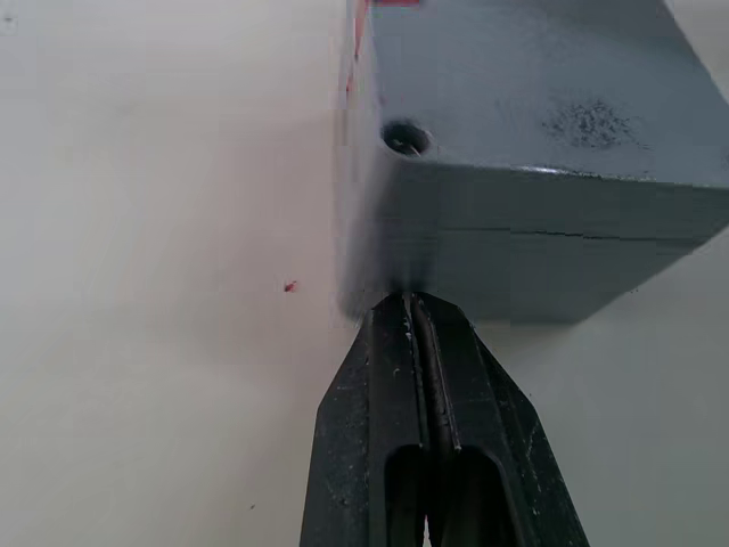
1. How far away does the lid at (x=537, y=103) sit from the point where this was shot in millimeters? A rough figure will do. Leave out the unit.
74
2. how far behind pixel (x=629, y=46), depth-wise, is pixel (x=221, y=301) in millimeters? A rough figure will do. Leave out the unit.
22
3. Depth of pixel (x=267, y=270) from the viewer in millimeters? A rough figure will do. Leave out the unit.
117
4. whether pixel (x=576, y=350) is farther from the viewer than pixel (x=690, y=211)
Yes
5. what's the real distance the lid at (x=537, y=103) to pixel (x=447, y=507)
In millimeters, please. A rough figure will do. Leave out the unit.
64
